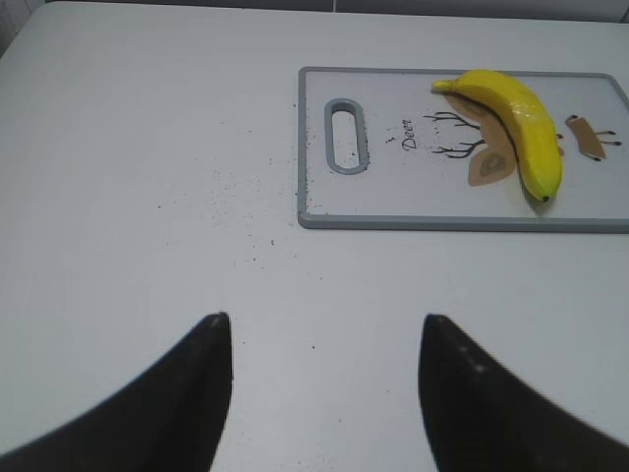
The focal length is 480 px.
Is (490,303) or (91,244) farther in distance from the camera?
(91,244)

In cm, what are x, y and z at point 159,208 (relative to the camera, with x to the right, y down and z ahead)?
(-13.8, -1.1, 42.4)

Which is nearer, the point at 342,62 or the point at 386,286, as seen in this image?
the point at 386,286

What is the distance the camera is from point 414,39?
23.69 inches

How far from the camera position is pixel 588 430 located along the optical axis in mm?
73

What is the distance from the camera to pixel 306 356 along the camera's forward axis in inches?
13.46

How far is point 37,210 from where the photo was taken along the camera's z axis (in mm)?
419

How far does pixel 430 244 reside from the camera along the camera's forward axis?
406 mm

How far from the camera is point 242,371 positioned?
334 millimetres

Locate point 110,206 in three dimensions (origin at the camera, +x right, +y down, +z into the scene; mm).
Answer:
(-181, -14, 425)

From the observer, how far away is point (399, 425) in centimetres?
31.4

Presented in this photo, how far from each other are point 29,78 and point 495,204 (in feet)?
1.668

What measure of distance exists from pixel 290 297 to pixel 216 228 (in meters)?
0.093

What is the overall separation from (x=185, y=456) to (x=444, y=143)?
0.436 metres

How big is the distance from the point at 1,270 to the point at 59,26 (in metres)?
0.371

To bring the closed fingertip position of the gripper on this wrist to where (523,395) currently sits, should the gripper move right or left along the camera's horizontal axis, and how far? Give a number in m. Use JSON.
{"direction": "right", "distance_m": 0.033}

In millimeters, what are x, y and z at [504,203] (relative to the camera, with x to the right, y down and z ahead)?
(165, -17, 429)

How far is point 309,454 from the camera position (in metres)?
0.302

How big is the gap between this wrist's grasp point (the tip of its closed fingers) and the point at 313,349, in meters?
0.233

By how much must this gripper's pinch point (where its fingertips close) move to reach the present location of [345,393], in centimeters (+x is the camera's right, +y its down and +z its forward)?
(1.6, 8.3, 20.6)

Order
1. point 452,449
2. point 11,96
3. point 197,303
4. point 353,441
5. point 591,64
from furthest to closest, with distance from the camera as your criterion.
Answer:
point 591,64 > point 11,96 > point 197,303 > point 353,441 > point 452,449

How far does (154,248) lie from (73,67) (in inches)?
11.42

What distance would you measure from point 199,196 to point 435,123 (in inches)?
9.76

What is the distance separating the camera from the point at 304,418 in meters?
0.315

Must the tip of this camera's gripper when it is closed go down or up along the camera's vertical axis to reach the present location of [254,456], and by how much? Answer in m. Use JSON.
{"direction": "down", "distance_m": 0.113}

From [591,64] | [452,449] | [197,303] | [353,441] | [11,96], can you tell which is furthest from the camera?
[591,64]

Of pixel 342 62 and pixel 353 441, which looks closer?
pixel 353 441
